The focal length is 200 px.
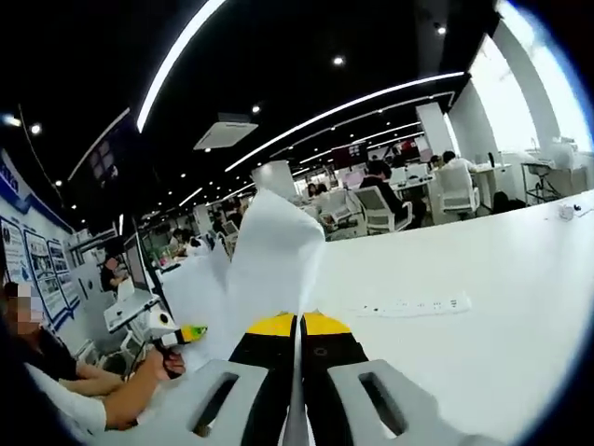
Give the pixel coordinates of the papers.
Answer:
(269,265)

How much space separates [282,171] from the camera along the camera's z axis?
5449 millimetres

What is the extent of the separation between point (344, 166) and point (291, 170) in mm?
2852

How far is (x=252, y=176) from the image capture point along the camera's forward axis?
5233 mm

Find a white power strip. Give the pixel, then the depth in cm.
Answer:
(414, 305), 37.5 cm

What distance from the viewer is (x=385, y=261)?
658 mm

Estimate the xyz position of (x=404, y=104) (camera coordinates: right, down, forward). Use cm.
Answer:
(279.5, -312.5, 387.3)

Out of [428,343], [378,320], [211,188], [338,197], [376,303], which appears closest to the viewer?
[428,343]

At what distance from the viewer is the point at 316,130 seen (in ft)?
16.801

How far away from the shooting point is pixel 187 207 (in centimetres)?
480.4

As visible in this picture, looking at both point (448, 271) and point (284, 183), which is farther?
point (284, 183)

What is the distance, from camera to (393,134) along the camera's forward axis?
532.5 centimetres

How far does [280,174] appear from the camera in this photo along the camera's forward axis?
5423 mm

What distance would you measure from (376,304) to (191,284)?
431mm

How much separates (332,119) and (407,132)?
8.397 ft

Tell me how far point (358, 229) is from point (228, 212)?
308.7 cm

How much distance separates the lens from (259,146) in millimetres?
4720

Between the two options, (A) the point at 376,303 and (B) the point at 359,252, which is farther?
(B) the point at 359,252

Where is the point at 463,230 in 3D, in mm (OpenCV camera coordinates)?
(690, 30, 593)
